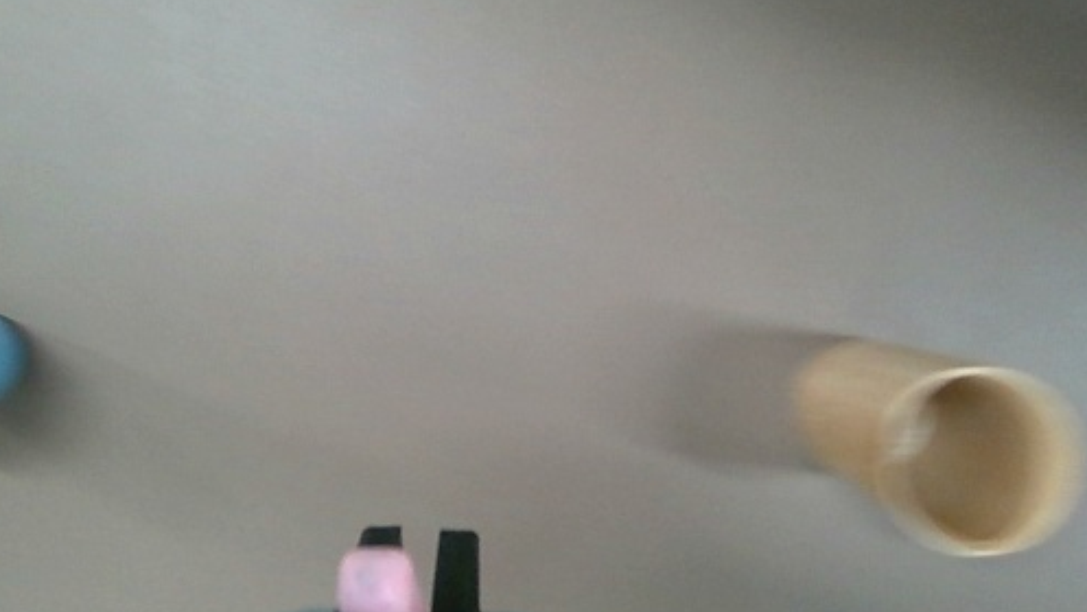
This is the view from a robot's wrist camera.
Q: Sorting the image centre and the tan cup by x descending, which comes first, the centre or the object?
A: the object
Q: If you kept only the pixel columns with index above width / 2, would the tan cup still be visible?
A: yes
